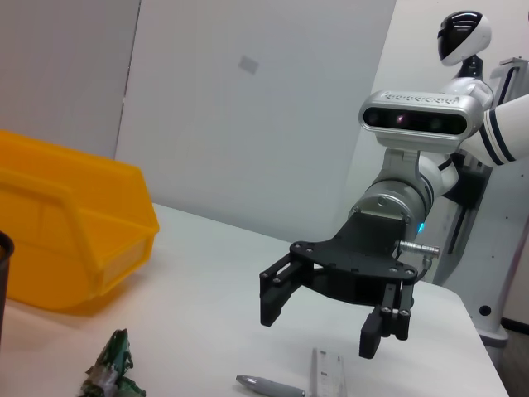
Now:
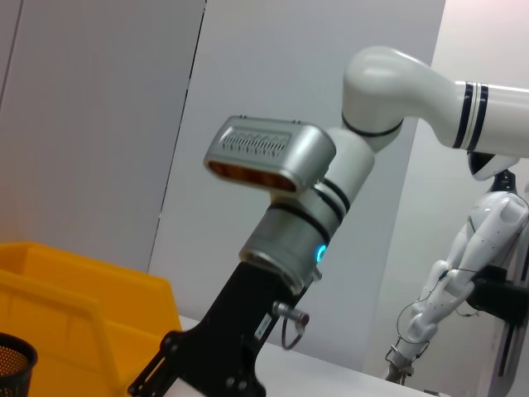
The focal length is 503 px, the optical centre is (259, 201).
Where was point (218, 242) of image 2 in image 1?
[187, 129]
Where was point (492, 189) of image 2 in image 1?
[459, 75]
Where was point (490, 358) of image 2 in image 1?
[441, 238]
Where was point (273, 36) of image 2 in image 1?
out of view
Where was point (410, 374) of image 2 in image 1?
hidden
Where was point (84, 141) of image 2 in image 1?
[36, 15]
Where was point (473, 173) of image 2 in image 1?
[442, 58]
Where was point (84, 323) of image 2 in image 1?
[56, 211]
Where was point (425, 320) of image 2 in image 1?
hidden
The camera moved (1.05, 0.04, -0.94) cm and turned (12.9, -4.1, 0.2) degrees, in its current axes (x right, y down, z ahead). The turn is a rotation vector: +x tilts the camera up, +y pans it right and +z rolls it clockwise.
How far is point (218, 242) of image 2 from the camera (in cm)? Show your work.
Match in image 1: (187, 129)
Lens distortion: small
Corrected for the turn = (187, 129) rotated by (-12.9, 4.1, -0.2) degrees = (224, 243)
Parallax in x = 224 - 218 = 6 px, too small to triangulate
Depth ≈ 85.0 cm
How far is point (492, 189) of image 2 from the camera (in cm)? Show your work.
Match in image 1: (459, 75)
Lens distortion: small
Corrected for the turn = (459, 75) rotated by (-12.9, 4.1, -0.2) degrees = (495, 188)
Parallax in x = 495 - 492 = 3 px, too small to triangulate
Depth ≈ 197.0 cm
